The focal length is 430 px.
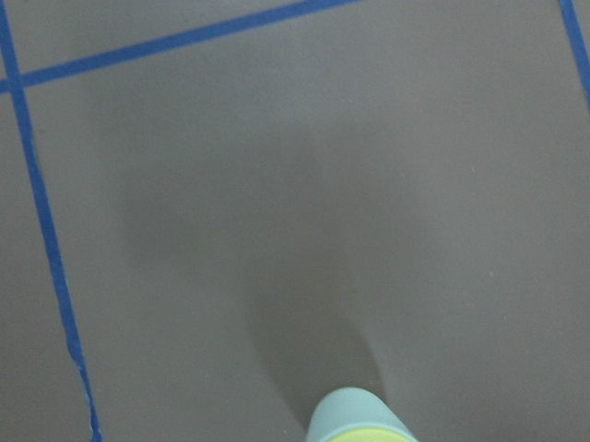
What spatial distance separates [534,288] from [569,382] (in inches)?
2.76

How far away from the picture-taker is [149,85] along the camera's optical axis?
33.0 cm

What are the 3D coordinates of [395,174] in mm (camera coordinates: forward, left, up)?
(319, -75, 34)

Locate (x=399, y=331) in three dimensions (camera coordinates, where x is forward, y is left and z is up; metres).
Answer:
(0.309, -0.076, -0.082)

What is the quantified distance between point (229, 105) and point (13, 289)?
0.215m

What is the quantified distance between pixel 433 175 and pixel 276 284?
143 millimetres

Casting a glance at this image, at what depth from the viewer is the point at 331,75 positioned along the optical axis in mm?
326

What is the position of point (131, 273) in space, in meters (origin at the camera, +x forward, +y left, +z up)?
(0.318, 0.123, -0.041)

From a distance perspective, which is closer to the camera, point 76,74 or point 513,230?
point 513,230

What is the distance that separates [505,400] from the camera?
0.302 metres

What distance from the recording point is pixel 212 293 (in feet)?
1.035

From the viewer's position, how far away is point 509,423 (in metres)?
0.301

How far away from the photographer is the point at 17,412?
31.2 centimetres

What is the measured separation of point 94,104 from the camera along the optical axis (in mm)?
330

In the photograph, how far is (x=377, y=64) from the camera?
1.068 ft

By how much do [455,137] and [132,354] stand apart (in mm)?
290

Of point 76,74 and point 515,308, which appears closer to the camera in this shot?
point 515,308

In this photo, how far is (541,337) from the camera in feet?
1.001

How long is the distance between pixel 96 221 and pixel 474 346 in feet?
0.966

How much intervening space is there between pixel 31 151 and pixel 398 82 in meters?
0.288
